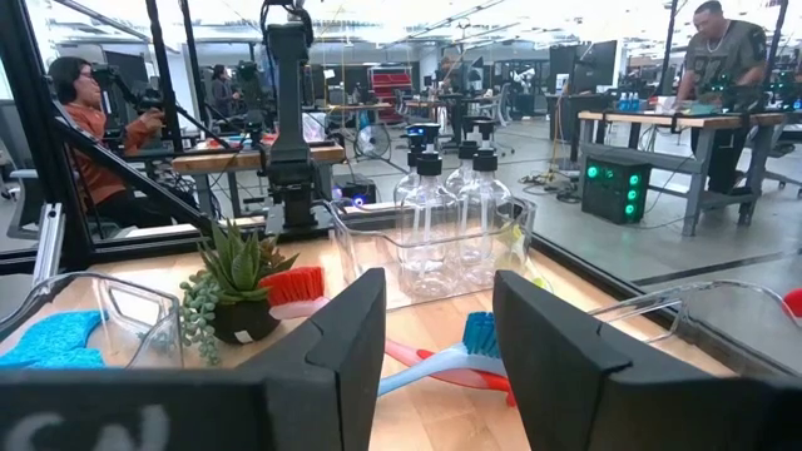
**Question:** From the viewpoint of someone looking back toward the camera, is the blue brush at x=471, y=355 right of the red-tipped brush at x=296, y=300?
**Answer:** no

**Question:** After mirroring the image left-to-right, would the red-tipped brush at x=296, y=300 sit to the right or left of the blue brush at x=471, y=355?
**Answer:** right

